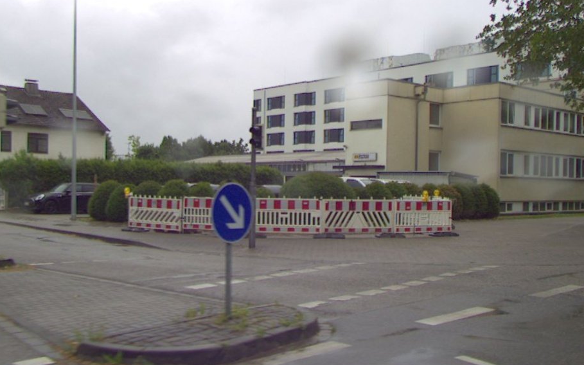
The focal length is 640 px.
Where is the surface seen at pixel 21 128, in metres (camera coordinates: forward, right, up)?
(53.23, -23.18, 4.50)

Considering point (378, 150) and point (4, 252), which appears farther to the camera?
point (378, 150)

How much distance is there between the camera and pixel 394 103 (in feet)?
117

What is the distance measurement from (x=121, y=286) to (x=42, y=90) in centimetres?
5674

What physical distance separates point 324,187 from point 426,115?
18136 mm

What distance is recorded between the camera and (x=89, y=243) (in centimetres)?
1574

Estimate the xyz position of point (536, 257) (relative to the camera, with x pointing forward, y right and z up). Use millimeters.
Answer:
(14604, 5414, -1600)

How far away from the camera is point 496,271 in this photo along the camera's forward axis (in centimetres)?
1194

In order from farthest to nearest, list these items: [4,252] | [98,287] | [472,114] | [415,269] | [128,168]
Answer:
1. [472,114]
2. [128,168]
3. [4,252]
4. [415,269]
5. [98,287]

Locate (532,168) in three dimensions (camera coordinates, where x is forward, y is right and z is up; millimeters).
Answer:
(38902, 14162, 833)

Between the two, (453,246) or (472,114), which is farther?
(472,114)

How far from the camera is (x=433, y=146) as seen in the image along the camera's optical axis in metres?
38.3

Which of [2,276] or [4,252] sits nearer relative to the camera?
[2,276]

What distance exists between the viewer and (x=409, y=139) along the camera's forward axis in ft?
120

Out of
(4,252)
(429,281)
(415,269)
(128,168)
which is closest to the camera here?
(429,281)

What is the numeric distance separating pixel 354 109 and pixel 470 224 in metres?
15.6

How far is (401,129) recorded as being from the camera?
36199mm

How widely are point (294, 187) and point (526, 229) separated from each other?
7.62m

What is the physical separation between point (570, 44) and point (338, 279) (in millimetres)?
17617

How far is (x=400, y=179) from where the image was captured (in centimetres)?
2947

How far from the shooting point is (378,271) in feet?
38.0

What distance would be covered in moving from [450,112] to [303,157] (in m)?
34.0

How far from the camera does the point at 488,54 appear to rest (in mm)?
81380
